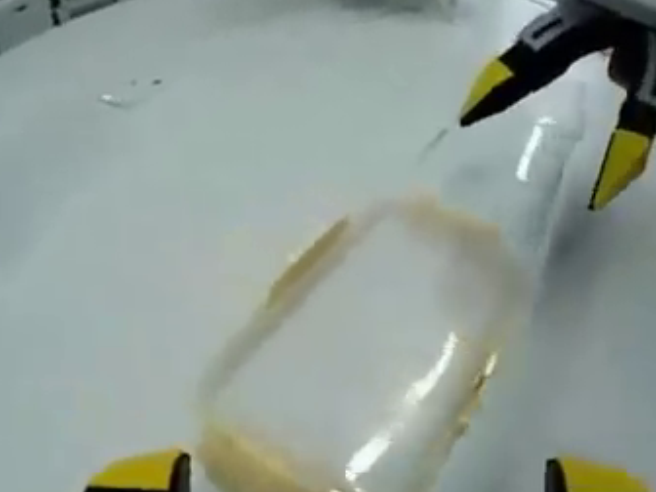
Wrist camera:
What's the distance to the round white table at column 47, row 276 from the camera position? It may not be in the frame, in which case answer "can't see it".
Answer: Approximately 8.6 inches.
